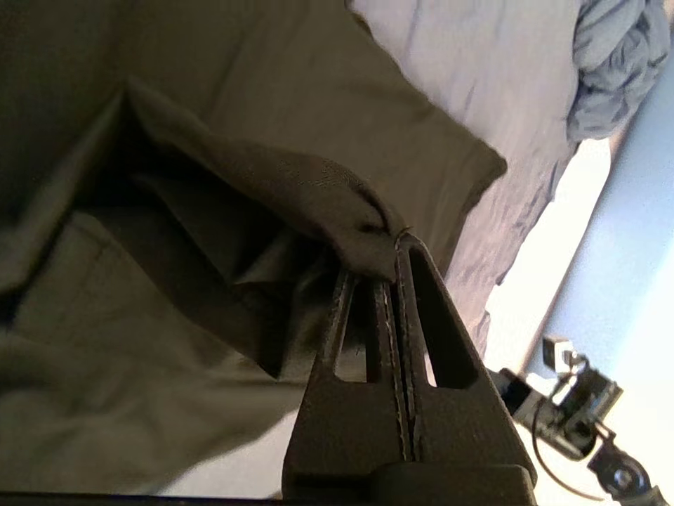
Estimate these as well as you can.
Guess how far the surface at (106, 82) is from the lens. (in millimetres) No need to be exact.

192

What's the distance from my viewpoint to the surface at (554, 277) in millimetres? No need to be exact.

1274

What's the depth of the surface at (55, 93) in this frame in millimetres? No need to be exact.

180

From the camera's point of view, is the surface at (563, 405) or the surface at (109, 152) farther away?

surface at (563, 405)

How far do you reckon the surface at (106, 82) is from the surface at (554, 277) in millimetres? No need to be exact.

1300

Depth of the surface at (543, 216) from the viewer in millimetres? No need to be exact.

1085

